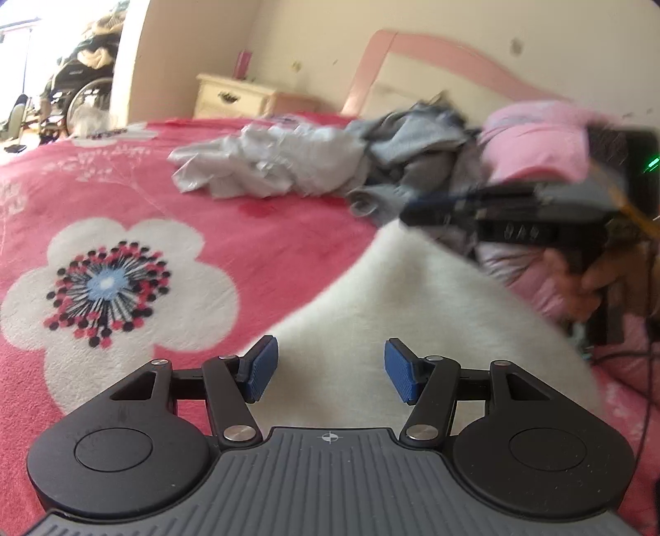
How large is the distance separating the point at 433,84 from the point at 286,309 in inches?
47.75

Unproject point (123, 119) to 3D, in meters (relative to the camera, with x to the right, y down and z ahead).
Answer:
(-1.020, -0.744, 1.113)

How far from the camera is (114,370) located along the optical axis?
6.40 inches

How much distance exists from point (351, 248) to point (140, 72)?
1.40m

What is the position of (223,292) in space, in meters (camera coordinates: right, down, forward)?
(-0.093, 0.018, 0.254)

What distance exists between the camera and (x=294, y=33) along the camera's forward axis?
126.9cm

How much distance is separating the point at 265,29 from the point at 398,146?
1.52 meters

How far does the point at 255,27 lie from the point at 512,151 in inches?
68.06

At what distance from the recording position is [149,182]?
36.4 centimetres

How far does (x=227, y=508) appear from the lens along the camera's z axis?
39mm

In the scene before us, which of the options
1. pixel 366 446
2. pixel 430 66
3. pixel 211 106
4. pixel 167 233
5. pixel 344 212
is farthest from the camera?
pixel 211 106

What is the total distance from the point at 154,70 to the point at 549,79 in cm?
173.4

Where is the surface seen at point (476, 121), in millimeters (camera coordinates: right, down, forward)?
(575, -596, 1026)

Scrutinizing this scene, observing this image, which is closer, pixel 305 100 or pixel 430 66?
pixel 430 66

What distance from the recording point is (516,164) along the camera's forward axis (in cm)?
35.2

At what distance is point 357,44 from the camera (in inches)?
45.87

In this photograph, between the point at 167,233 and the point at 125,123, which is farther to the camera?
the point at 125,123

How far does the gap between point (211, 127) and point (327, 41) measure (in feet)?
3.38

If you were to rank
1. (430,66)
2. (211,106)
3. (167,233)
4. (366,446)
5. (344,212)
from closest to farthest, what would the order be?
1. (366,446)
2. (167,233)
3. (344,212)
4. (430,66)
5. (211,106)

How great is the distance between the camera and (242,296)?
257 millimetres

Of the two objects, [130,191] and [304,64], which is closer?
[130,191]

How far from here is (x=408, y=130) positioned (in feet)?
1.57

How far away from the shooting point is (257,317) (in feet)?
0.80
